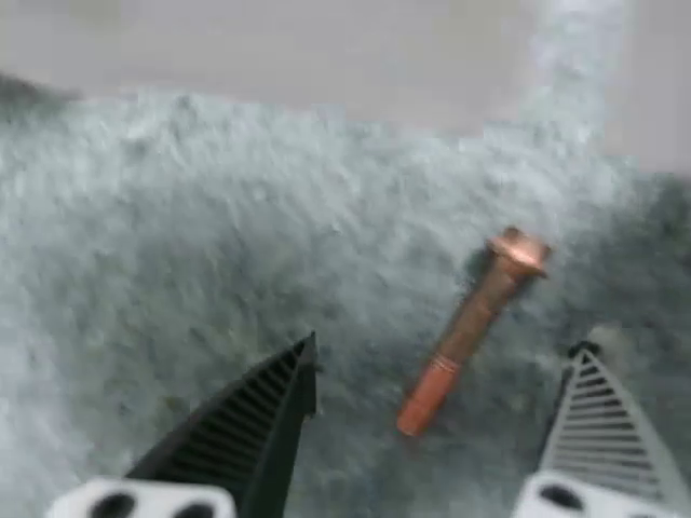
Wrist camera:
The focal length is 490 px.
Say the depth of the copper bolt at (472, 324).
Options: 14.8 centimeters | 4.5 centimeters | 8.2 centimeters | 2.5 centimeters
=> 14.8 centimeters
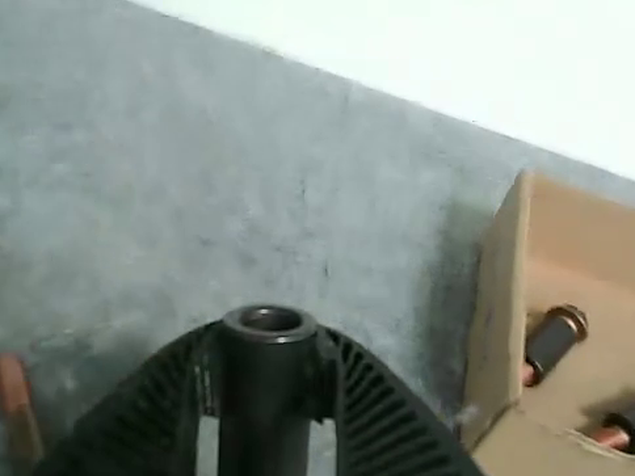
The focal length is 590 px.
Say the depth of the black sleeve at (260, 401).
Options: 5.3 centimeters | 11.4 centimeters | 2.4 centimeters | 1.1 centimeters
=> 11.4 centimeters
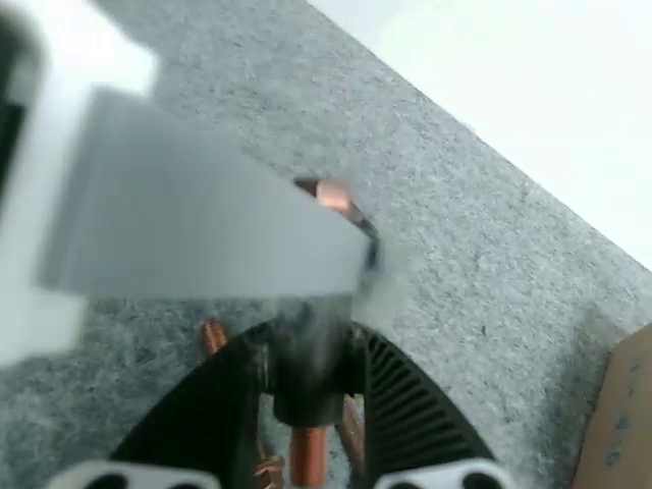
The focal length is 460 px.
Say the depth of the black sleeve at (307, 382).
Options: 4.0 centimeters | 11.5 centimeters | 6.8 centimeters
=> 11.5 centimeters
